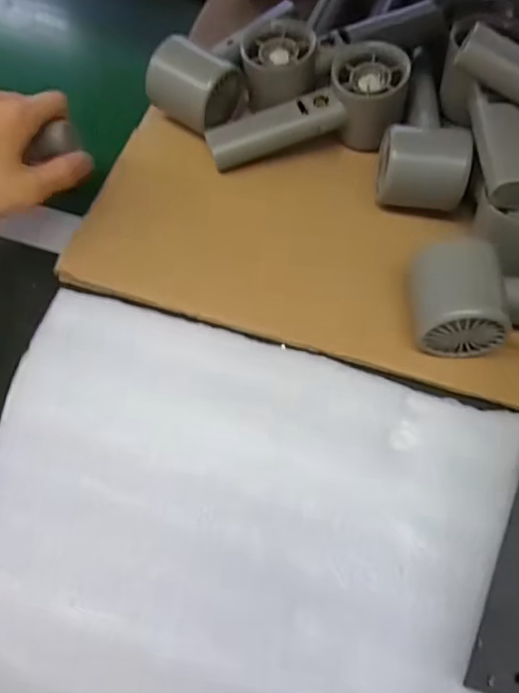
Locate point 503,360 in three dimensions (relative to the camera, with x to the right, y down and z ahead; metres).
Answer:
(0.164, 0.010, 0.369)

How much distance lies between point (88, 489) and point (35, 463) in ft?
0.12

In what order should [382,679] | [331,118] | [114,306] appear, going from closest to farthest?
[382,679] → [114,306] → [331,118]

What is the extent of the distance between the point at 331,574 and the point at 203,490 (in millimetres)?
86

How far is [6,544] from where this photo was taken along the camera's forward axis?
301mm

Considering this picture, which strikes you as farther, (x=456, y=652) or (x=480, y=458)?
(x=480, y=458)

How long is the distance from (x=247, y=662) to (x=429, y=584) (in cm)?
10.7

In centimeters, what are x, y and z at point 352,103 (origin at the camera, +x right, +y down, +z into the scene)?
(7.0, -18.3, 41.3)

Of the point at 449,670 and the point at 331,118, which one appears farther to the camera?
the point at 331,118

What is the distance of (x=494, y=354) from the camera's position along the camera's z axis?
0.37 m

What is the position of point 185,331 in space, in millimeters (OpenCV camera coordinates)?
(-50, -10, 370)

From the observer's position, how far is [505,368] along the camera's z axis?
36.6 centimetres

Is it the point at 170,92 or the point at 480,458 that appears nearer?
the point at 480,458

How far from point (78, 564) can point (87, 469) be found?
0.174 ft

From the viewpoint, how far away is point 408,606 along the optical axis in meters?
0.30

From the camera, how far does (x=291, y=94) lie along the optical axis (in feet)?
1.38

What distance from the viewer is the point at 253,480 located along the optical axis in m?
0.32

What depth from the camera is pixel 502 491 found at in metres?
0.32

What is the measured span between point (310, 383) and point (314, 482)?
0.207 feet

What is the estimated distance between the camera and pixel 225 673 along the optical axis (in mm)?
282

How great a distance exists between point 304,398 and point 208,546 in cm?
10.5

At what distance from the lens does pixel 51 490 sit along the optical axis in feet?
1.04

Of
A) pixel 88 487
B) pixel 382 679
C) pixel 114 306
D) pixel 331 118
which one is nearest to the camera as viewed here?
pixel 382 679
